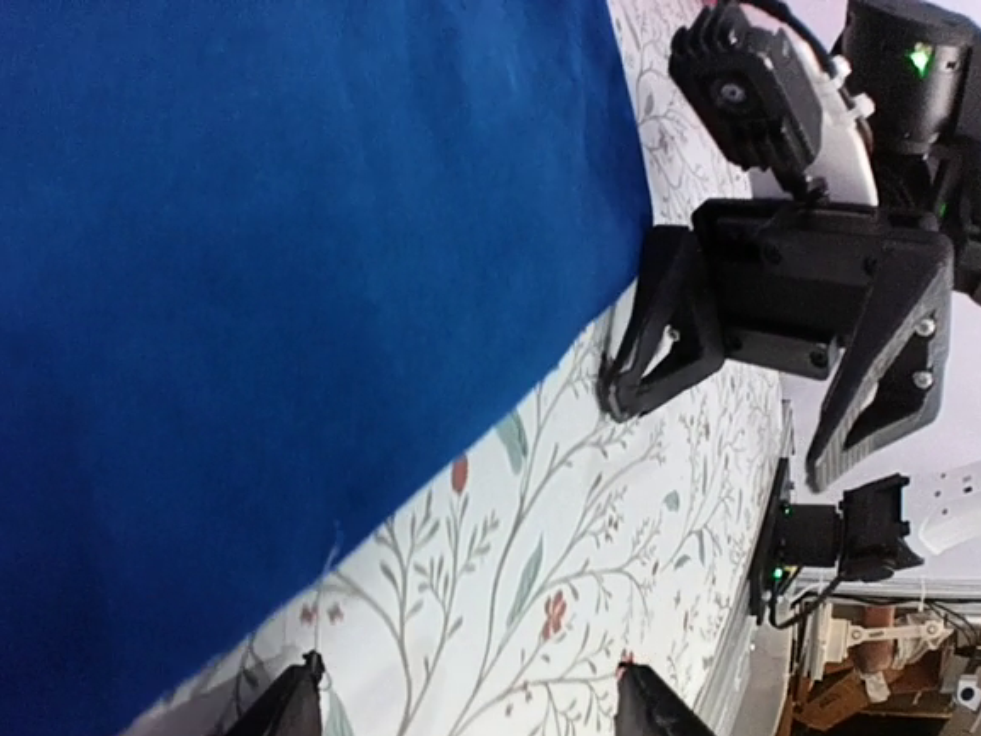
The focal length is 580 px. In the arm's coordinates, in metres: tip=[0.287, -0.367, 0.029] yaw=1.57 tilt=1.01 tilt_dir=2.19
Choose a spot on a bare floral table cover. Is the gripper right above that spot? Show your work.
Bare floral table cover: at (584, 539)
Where the gripper would land: (362, 657)
Error right in the picture ≈ 0.098 m
Error up in the picture ≈ 0.011 m
Picture right, in the arm's axes = (cos(yaw), sin(yaw)) = (cos(1.57), sin(1.57)) = (0.001, 1.000)
Picture up, in the arm's axes = (-sin(yaw), cos(yaw)) = (-1.000, 0.001)
Move = error right × picture right + error up × picture up = 0.098 × (0.001, 1.000) + 0.011 × (-1.000, 0.001) = (-0.011, 0.098) m
Goal = tip + move = (0.287, -0.367) + (-0.011, 0.098) = (0.276, -0.269) m
Length of the move = √((-0.011)² + 0.098²) = 0.099 m
Lined up (within 0.02 m)? 0.099 ≥ 0.02, so no
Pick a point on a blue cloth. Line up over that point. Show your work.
Blue cloth: at (262, 247)
Where the gripper would land: (362, 657)
Error right in the picture ≈ -0.027 m
Error up in the picture ≈ 0.077 m
Picture right, in the arm's axes = (cos(yaw), sin(yaw)) = (cos(1.57), sin(1.57)) = (0.001, 1.000)
Picture up, in the arm's axes = (-sin(yaw), cos(yaw)) = (-1.000, 0.001)
Move = error right × picture right + error up × picture up = -0.027 × (0.001, 1.000) + 0.077 × (-1.000, 0.001) = (-0.077, -0.027) m
Goal = tip + move = (0.287, -0.367) + (-0.077, -0.027) = (0.210, -0.394) m
Length of the move = √((-0.077)² + (-0.027)²) = 0.082 m
Lined up before the move (within 0.02 m)? 0.082 ≥ 0.02, so no
